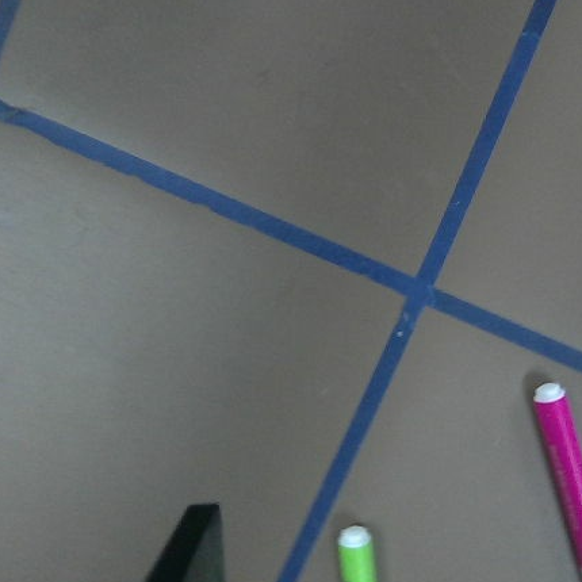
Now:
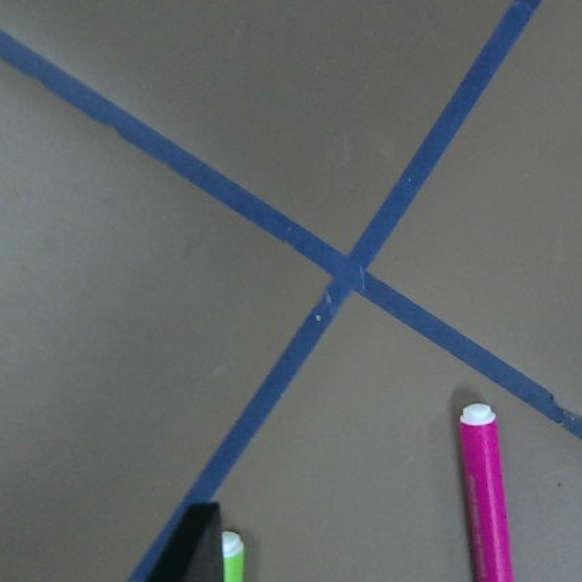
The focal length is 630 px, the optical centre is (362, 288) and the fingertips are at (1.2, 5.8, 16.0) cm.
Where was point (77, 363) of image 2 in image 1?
[205, 406]
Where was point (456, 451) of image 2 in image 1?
[535, 426]
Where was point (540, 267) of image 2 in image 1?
[580, 258]
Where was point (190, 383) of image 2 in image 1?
[301, 408]
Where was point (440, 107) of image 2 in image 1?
[473, 136]
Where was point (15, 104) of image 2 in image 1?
[121, 200]
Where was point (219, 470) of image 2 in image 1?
[338, 476]
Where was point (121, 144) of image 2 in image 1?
[214, 218]
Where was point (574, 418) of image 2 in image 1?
out of view
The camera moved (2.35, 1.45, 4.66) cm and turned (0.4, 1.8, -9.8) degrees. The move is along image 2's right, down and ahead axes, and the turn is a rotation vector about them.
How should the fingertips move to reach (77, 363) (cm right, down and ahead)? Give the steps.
In image 1: (205, 406)
Lens distortion: small
Corrected for the turn = (205, 406) rotated by (-0.4, -1.8, 9.8) degrees = (165, 381)
Disparity in x = 165 − 77 = 88 px
Pixels from centre = 165 − 362 = -197 px
Depth = (focal length × move right − pixels from centre × move ahead) ÷ disparity = (630 × 2.35 − (-197) × 4.66) ÷ 88 = (1480.5 − (-918.02)) ÷ 88 = 2398.52 ÷ 88 = 27.3 cm
Right of the camera = (x − centre x) × depth ÷ focal length = (77 − 362) × 27.3 ÷ 630 = -12.3 cm
Down from the camera = (y − centre y) × depth ÷ focal length = (363 − 288) × 27.3 ÷ 630 = 3.2 cm
Offset = (right, down, depth) − fingertips = (-12.3, 3.2, 27.3) − (1.2, 5.8, 16.0) = (-13.5, -2.6, 11.3) cm
Between the fingers? no
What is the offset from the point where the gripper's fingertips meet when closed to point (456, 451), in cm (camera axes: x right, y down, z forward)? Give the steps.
In image 1: (535, 426)
Lens distortion: small
Corrected for the turn = (535, 426) rotated by (-0.4, -1.8, 9.8) degrees = (488, 455)
Disparity in x = 488 − 456 = 32 px
Pixels from centre = 488 − 362 = 126 px
Depth = (focal length × move right − pixels from centre × move ahead) ÷ disparity = (630 × 2.35 − 126 × 4.66) ÷ 32 = (1480.5 − 587.16) ÷ 32 = 893.34 ÷ 32 = 27.9 cm
Right of the camera = (x − centre x) × depth ÷ focal length = (456 − 362) × 27.9 ÷ 630 = 4.2 cm
Down from the camera = (y − centre y) × depth ÷ focal length = (451 − 288) × 27.9 ÷ 630 = 7.2 cm
Offset = (right, down, depth) − fingertips = (4.2, 7.2, 27.9) − (1.2, 5.8, 16.0) = (3.0, 1.4, 11.9) cm
Between the fingers? no
